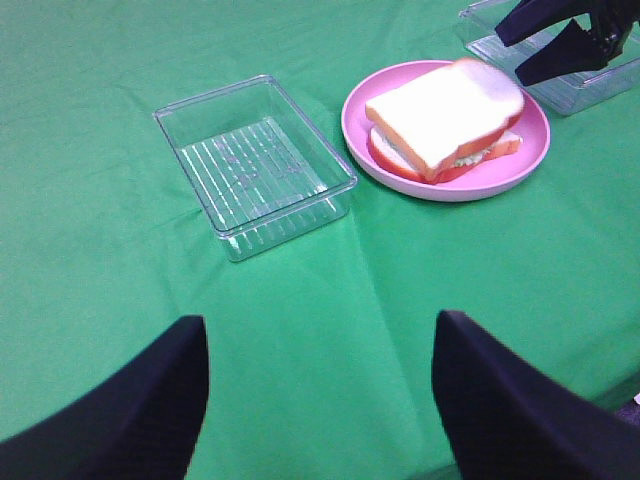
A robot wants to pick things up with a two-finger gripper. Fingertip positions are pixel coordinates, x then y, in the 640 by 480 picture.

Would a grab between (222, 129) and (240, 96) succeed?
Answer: No

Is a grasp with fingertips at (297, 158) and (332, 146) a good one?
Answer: Yes

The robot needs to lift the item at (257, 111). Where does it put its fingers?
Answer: [[185, 236], [220, 196]]

